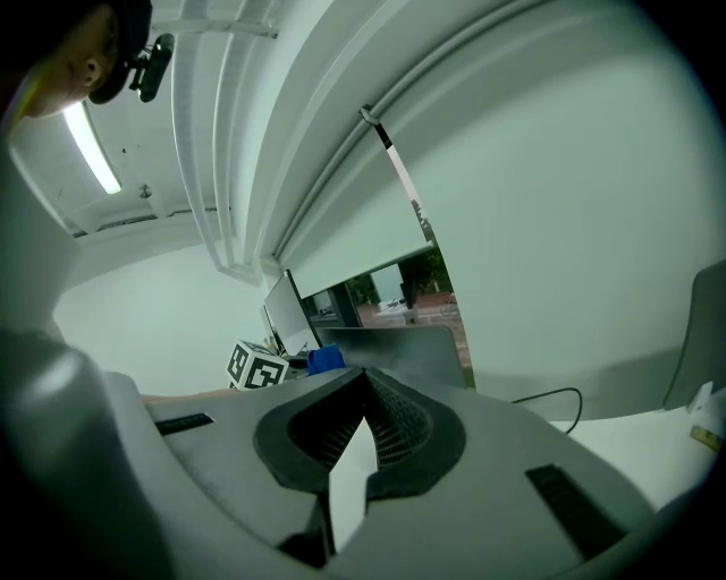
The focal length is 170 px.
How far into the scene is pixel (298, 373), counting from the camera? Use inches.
About 12.1 inches.
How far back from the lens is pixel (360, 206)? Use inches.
About 29.7 inches.
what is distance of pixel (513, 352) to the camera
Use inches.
About 17.0 inches.
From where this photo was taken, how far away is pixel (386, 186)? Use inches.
About 24.5 inches.
